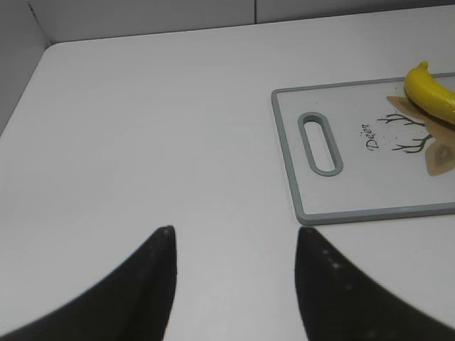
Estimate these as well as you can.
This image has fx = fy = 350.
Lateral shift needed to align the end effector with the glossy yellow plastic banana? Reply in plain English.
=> Roughly 25.4 centimetres right.
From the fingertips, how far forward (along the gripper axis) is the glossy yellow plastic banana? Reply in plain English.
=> About 34.0 centimetres along the axis.
